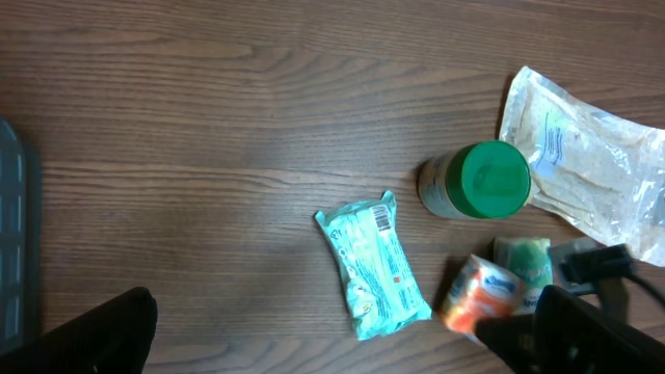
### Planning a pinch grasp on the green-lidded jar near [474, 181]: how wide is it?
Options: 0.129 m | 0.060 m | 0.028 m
0.060 m

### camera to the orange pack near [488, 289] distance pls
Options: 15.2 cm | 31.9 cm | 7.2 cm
31.9 cm

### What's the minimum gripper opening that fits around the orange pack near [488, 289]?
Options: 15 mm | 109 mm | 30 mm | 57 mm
57 mm

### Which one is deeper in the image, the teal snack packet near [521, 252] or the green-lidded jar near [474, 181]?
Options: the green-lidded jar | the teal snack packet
the teal snack packet

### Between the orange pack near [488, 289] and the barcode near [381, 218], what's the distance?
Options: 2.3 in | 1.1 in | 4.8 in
4.8 in

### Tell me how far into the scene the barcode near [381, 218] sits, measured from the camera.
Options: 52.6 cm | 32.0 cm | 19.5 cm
32.0 cm

